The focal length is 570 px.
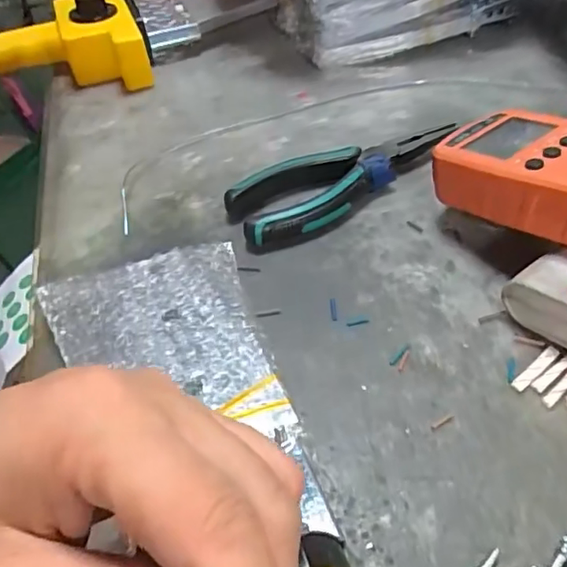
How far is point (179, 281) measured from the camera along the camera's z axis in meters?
0.284

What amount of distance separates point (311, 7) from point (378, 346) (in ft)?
0.990

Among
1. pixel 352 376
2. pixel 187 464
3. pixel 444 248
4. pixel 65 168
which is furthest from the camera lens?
pixel 65 168

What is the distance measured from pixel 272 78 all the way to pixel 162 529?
40.0cm

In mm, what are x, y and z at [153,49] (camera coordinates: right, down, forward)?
(-113, -203, 486)

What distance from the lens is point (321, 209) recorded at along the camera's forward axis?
0.318m

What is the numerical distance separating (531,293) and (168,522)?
19.8cm

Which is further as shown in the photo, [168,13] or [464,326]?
[168,13]

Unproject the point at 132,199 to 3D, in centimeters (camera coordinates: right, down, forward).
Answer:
(-9.5, -5.3, 36.2)

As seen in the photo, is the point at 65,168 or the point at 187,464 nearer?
the point at 187,464

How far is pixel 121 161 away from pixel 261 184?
0.112m

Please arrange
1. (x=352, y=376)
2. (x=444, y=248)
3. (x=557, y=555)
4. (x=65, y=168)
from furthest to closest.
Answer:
1. (x=65, y=168)
2. (x=444, y=248)
3. (x=352, y=376)
4. (x=557, y=555)

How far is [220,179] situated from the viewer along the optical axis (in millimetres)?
367

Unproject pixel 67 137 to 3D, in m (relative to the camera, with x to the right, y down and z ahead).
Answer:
(-0.157, -0.106, 0.414)

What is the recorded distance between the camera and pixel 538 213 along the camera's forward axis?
10.34 inches

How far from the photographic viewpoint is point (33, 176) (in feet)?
5.557

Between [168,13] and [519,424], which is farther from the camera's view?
[168,13]

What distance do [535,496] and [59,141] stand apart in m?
0.370

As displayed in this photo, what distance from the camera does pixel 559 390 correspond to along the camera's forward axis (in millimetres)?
242

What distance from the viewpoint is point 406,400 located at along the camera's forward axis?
24.8cm

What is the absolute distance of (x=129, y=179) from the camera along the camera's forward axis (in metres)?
0.376

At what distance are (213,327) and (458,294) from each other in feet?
0.409

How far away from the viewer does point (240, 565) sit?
11.6cm
